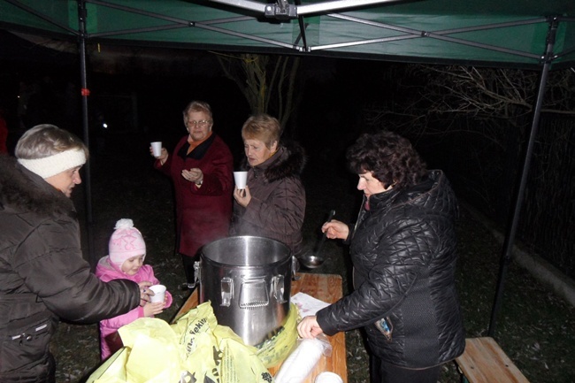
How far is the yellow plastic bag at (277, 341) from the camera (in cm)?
176.9
